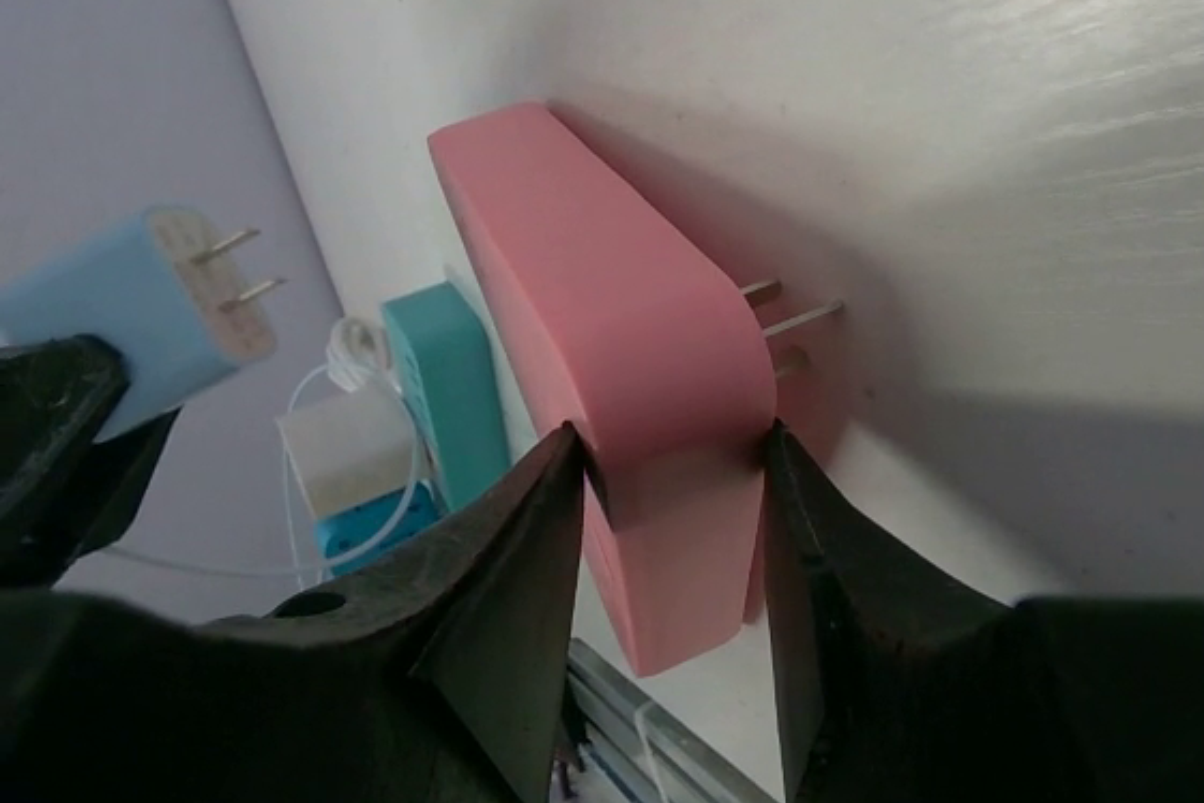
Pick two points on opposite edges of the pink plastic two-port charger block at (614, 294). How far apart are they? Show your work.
Real span ≈ 13.2 cm
Edges: (542, 106), (741, 621)
Apparent span = sqrt((741 - 542)^2 + (621 - 106)^2) = 552 px
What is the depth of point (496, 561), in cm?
8.9
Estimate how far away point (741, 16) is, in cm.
14.3
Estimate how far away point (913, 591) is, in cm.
7.9
